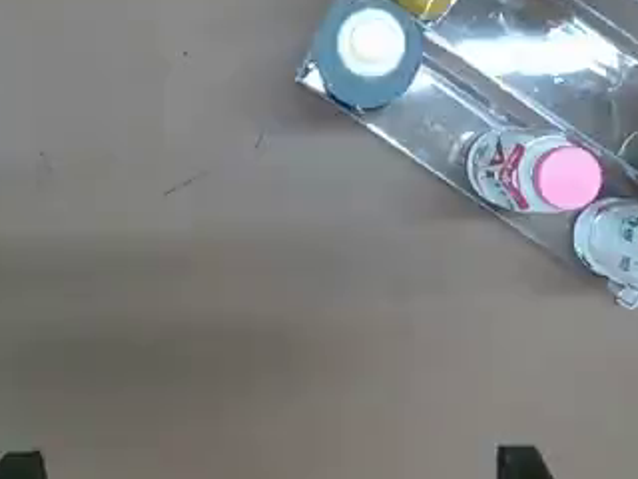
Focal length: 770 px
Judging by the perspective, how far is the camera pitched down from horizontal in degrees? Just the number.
82
